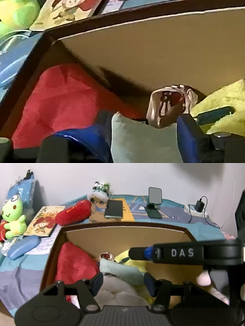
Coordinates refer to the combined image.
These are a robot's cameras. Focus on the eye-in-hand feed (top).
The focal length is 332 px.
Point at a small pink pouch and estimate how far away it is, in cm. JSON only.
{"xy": [169, 103], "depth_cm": 28.1}
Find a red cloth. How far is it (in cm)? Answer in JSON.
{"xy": [62, 99], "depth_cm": 26.2}
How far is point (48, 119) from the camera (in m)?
0.25
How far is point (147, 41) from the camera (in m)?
0.27
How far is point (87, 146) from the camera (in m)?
0.10
